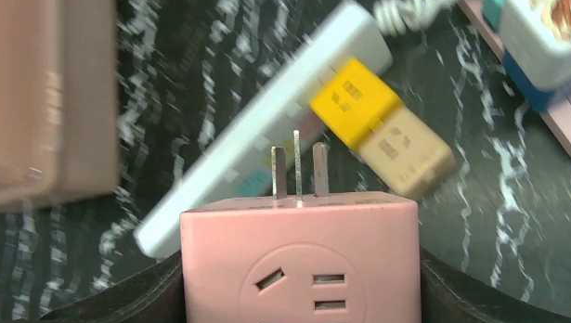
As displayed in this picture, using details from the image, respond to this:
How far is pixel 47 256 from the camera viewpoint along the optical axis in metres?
0.48

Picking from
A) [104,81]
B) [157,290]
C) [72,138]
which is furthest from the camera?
[104,81]

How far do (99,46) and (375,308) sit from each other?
19.17 inches

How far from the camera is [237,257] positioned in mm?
95

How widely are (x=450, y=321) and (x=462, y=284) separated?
0.01 meters

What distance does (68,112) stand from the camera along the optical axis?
16.98 inches

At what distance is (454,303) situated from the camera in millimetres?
79

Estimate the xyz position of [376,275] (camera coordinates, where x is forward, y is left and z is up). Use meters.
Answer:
(0.093, -0.022, -0.027)

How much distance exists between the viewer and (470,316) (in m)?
0.07

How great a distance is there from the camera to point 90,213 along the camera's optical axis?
46.3cm

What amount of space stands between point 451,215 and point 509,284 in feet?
0.22

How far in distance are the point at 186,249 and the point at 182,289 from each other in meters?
0.01

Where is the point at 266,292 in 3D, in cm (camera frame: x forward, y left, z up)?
(9.3, 0.5, -3.1)

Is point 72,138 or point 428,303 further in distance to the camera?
point 72,138

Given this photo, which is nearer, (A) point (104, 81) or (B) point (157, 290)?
(B) point (157, 290)

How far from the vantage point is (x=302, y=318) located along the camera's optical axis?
0.09 metres

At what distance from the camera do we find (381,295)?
92mm

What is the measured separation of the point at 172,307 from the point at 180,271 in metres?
0.01

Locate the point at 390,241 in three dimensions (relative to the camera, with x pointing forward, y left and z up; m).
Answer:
(0.094, -0.025, -0.019)

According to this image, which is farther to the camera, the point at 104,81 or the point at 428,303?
the point at 104,81

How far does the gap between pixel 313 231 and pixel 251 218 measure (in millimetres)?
15

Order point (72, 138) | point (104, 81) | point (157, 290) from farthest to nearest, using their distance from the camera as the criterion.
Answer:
1. point (104, 81)
2. point (72, 138)
3. point (157, 290)

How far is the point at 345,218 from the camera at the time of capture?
3.70 inches
